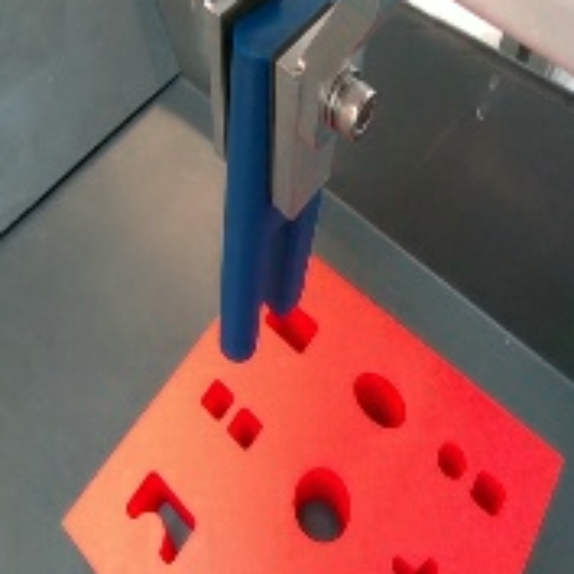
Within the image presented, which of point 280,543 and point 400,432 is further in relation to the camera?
point 400,432

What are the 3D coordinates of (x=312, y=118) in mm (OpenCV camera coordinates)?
(6, -29, 117)

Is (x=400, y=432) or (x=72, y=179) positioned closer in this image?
(x=400, y=432)

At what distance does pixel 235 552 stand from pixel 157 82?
0.40m

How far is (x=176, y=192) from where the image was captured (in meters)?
0.50

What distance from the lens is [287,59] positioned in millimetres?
116

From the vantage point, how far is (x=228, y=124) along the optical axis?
133 millimetres

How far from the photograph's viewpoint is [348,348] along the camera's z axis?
372mm

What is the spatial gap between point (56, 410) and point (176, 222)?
6.62 inches

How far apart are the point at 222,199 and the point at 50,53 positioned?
7.82 inches

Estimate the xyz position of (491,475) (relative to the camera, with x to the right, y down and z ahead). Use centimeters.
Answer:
(13.0, 9.0, 33.7)

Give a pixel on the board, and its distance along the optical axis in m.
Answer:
(533, 465), 0.342 m

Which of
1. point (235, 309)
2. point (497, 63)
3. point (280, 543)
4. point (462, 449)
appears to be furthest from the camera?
point (497, 63)

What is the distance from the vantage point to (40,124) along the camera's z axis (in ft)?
1.55

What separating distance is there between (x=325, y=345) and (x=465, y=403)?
98 millimetres

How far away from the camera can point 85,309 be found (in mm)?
435

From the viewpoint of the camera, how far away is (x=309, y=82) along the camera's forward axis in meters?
0.11

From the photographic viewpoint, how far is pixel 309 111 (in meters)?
0.12
